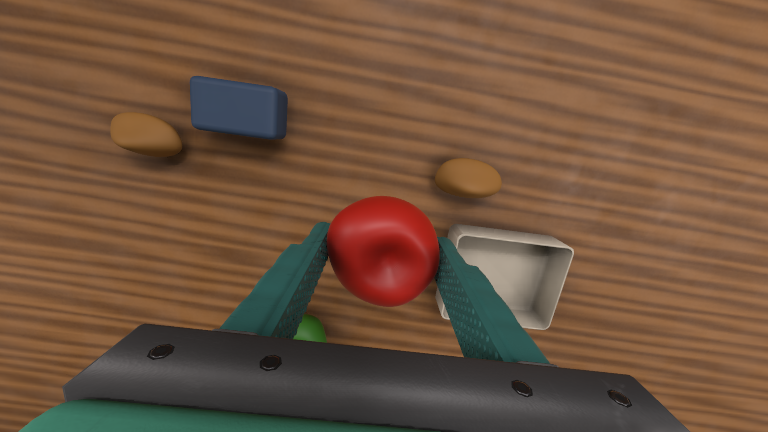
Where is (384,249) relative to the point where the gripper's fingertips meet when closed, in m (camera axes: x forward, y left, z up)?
(-0.033, -0.002, 0.001)

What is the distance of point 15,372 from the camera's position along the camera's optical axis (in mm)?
488

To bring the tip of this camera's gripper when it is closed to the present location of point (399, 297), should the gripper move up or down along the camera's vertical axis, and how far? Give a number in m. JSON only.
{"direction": "down", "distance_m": 0.029}

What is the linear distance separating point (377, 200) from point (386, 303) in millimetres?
65

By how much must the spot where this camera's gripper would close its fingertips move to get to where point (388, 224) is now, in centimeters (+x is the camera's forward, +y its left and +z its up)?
(-4.1, -0.4, 1.6)

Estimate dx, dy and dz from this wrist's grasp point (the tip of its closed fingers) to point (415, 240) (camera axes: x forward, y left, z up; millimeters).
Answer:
(-37, -20, 7)

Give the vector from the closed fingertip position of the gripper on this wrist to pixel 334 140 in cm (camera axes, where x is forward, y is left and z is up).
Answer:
(18.5, 6.6, 12.3)

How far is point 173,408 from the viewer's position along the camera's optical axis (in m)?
0.053

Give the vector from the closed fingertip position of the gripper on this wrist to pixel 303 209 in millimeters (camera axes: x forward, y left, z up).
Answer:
(211, 115, 30)

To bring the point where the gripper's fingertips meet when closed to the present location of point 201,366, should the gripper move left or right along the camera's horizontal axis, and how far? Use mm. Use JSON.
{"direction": "left", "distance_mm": 38}

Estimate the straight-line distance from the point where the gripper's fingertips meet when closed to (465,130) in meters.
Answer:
0.254

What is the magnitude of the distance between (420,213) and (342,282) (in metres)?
0.065

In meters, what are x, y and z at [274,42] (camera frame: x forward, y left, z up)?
(0.360, 0.136, 0.216)

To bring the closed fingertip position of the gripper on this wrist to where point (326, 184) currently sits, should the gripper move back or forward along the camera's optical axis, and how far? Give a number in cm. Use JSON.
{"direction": "forward", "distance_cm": 20.1}

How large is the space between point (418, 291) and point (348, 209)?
0.066 meters

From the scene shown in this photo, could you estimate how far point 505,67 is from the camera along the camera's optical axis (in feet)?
1.216

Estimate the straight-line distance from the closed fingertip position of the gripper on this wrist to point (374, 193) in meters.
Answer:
0.213

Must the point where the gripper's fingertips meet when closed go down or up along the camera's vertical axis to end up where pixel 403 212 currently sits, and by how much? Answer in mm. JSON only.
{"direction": "up", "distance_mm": 23}

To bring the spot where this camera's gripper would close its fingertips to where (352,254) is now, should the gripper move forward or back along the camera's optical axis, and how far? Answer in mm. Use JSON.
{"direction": "back", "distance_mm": 41}

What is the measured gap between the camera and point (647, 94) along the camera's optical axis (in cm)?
38.1
